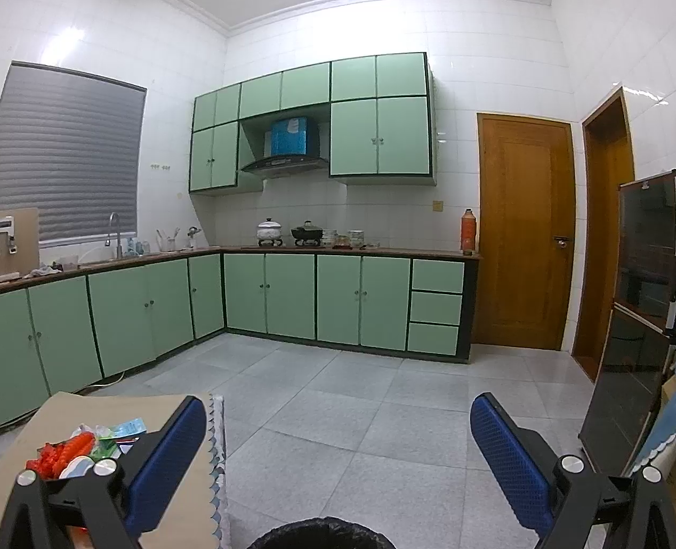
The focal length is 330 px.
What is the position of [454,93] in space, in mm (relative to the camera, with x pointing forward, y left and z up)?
(2523, -1042, 1666)

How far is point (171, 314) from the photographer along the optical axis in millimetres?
2280

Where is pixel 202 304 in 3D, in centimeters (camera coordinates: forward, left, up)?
(263.0, 115.9, -24.2)

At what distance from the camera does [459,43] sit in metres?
2.426

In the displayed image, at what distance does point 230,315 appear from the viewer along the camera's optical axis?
291.3 centimetres

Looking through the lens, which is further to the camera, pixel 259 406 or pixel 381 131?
pixel 381 131

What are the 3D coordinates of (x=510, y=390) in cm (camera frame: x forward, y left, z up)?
(179.5, -111.3, -72.5)

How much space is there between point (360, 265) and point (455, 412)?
1.249m

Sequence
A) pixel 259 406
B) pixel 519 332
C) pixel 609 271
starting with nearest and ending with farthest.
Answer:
pixel 259 406 → pixel 609 271 → pixel 519 332

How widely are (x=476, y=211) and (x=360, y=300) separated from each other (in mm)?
1264

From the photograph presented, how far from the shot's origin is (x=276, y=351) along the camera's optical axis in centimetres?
253.5

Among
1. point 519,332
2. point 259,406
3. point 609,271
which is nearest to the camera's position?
point 259,406

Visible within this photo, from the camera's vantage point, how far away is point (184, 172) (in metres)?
2.987

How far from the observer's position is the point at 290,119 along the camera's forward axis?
2.739 meters

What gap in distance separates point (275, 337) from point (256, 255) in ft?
2.396

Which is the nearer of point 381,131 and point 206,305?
point 381,131

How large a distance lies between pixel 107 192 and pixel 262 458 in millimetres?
2340

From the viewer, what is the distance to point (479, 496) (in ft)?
3.121

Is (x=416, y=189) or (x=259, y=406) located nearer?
(x=259, y=406)

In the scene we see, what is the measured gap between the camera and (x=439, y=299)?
2245mm

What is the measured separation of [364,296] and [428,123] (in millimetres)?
1406

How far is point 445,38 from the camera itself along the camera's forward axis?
8.068ft

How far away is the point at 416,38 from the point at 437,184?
1.578m
